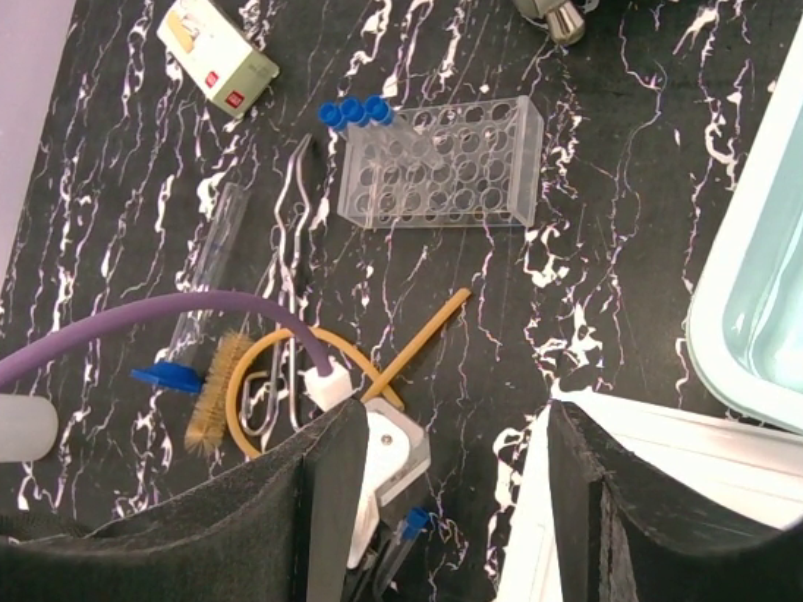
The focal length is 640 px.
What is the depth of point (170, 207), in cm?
55.6
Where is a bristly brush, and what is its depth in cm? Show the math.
Location: (207, 425)
Opposite edges: (199, 452), (239, 331)
Apparent size = sqrt((239 - 199)^2 + (452 - 331)^2) = 127 px
Real size: about 9.7 cm
Distance = focal length * real size / apparent size = 640 * 9.7 / 127 = 48.9 cm
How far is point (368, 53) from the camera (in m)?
0.494
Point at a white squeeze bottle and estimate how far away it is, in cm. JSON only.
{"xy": [3, 432], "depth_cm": 53.5}
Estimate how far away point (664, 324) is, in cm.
37.5
